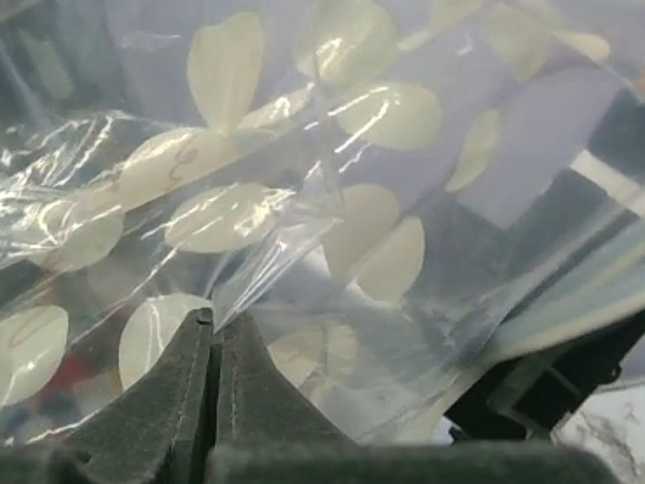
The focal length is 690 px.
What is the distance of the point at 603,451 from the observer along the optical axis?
0.71m

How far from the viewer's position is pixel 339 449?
1.31 inches

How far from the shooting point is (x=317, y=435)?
0.261 feet

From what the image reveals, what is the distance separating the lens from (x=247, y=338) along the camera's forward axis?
4.75 inches

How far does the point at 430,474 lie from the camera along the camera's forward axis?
0.03 m

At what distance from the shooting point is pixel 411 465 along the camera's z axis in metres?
0.03

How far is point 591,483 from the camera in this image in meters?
0.03

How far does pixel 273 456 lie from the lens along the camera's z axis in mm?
33
